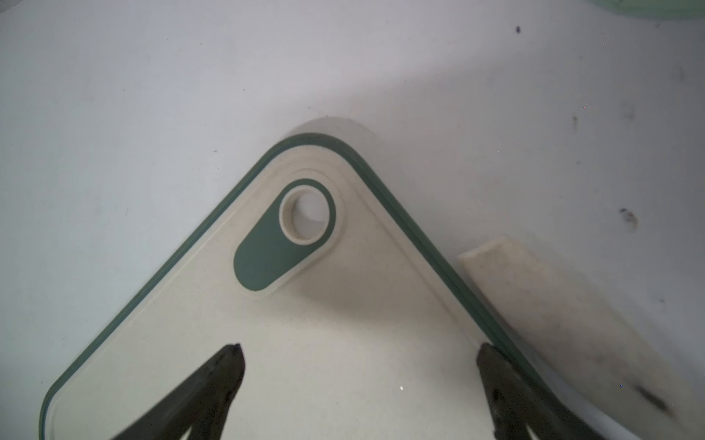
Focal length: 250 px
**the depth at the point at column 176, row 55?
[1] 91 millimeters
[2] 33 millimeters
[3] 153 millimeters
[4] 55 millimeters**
[3] 153 millimeters

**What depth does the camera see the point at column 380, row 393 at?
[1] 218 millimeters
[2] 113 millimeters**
[2] 113 millimeters

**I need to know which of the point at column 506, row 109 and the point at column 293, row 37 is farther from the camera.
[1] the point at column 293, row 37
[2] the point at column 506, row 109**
[1] the point at column 293, row 37

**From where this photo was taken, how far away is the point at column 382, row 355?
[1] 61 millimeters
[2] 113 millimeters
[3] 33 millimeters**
[2] 113 millimeters

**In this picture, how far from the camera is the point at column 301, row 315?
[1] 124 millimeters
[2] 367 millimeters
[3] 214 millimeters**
[1] 124 millimeters

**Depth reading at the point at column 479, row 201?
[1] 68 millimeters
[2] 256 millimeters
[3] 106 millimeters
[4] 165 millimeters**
[3] 106 millimeters

